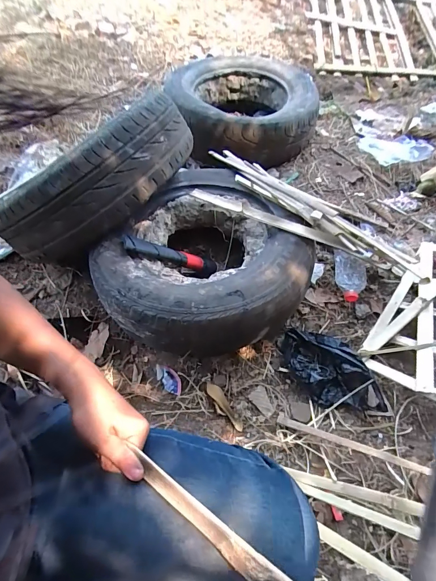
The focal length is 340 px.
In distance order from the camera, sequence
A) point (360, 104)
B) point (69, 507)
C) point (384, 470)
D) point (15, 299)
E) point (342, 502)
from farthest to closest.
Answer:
point (360, 104), point (384, 470), point (342, 502), point (15, 299), point (69, 507)

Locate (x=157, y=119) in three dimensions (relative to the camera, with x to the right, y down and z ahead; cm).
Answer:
(-16.2, -46.1, 92.0)

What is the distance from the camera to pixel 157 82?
216.3 cm

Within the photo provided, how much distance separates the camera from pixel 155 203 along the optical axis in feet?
3.481

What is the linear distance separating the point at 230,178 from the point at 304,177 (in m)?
0.447

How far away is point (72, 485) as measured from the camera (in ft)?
1.205

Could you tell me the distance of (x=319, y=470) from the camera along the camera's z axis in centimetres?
72.2

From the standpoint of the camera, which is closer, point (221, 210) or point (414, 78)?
point (221, 210)

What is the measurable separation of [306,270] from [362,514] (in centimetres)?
50.2

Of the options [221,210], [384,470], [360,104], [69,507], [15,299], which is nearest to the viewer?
[69,507]

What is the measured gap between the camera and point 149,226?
987 millimetres

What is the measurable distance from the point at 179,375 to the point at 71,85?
2114 mm

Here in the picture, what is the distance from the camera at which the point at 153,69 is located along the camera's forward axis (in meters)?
2.167

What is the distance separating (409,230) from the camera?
3.984 feet

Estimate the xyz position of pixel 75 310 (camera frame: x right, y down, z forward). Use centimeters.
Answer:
(-43.6, 6.0, 104.3)

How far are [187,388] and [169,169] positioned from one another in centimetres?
55.8

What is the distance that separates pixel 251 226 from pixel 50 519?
0.800m

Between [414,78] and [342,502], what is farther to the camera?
[414,78]

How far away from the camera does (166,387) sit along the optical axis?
0.837 m

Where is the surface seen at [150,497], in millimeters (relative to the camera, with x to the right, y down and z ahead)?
(-66, 204, 337)

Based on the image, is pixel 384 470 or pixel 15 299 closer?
pixel 15 299

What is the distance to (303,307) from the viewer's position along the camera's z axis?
967 mm

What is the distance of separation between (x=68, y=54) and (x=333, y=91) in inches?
62.10
